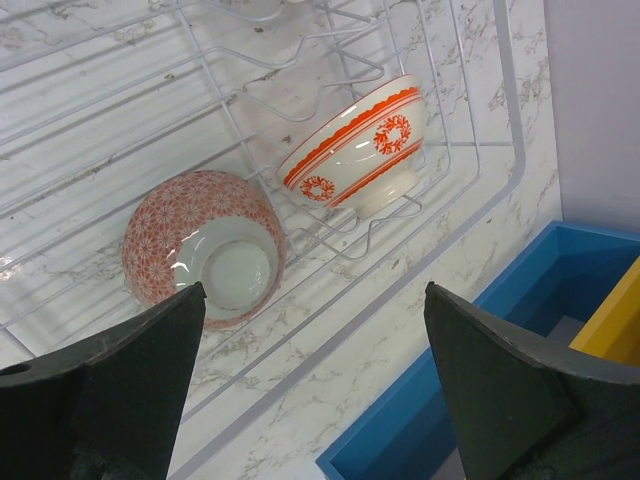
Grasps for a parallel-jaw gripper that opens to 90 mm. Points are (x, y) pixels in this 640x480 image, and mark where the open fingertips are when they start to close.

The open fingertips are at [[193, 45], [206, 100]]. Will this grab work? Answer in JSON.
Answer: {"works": false, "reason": "off_balance"}

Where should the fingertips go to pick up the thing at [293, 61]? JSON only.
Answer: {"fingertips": [[260, 38], [269, 89]]}

